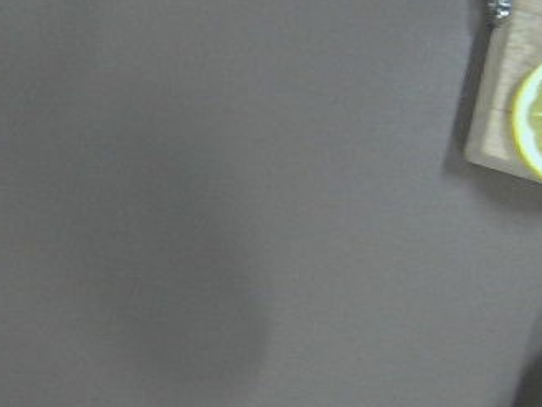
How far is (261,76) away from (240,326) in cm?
11.0

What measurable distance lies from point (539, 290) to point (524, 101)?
87 millimetres

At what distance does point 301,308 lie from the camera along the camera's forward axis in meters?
0.336

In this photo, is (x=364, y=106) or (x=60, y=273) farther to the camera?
(x=364, y=106)

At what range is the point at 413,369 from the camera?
1.121ft

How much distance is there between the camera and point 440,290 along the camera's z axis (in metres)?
0.349

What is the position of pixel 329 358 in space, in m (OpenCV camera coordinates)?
(0.026, 0.068, 0.336)

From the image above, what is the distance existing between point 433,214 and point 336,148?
5.3 centimetres

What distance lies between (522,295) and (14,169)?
0.762 ft

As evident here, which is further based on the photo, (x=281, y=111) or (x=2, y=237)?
(x=281, y=111)

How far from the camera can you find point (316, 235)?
0.340 meters

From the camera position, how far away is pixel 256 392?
328mm

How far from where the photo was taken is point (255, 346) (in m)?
0.330

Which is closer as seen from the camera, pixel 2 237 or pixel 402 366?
pixel 2 237

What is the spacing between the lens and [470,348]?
348mm

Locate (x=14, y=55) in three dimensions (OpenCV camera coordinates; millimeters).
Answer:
(-107, -62, 321)

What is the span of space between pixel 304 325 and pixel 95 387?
94 millimetres

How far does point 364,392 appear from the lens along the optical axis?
1.105 feet

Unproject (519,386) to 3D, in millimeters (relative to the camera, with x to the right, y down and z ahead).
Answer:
(112, 83, 350)

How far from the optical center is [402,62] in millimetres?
354

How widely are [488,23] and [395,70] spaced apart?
47mm
